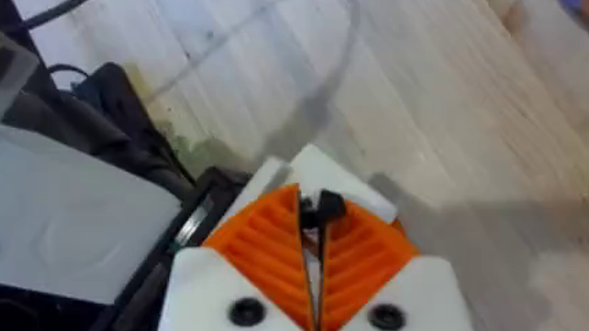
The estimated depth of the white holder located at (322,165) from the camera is 23 centimeters.
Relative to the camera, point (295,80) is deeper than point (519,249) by 6 centimeters.
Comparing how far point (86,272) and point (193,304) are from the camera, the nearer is point (193,304).
